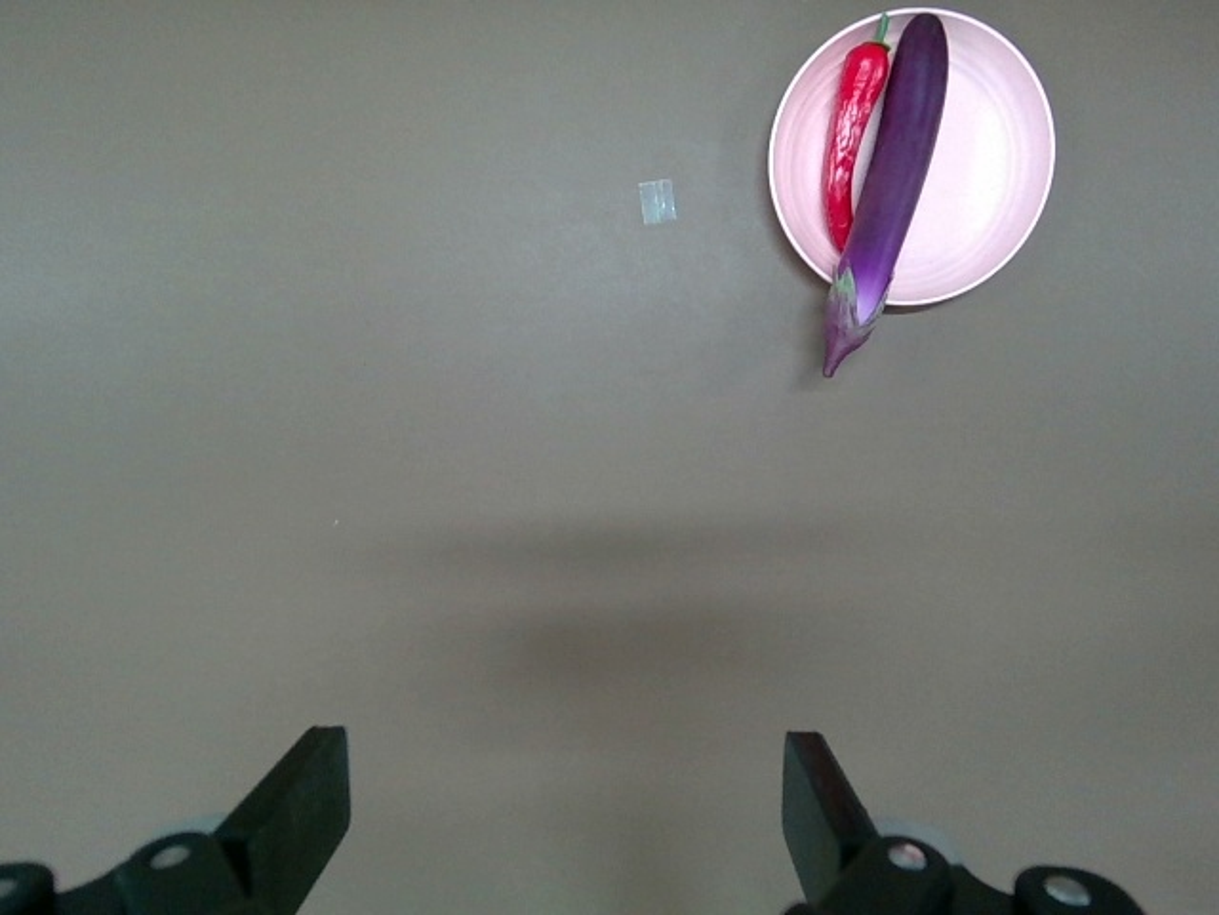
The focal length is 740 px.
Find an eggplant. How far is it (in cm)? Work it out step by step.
Location: (890, 191)
Opposite edges: (861, 190), (914, 205)
Size in the image = sqrt((914 - 861)**2 + (205 - 190)**2) = 55 px
Physical size ~ 3.6 cm
Depth = focal length * physical size / size in the image = 740 * 3.6 / 55 = 48.4 cm
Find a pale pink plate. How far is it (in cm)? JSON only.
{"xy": [993, 162], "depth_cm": 52.4}
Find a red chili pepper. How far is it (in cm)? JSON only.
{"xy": [865, 71], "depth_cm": 49.6}
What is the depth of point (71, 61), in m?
0.541
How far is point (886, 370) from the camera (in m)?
0.551
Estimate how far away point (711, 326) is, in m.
0.551
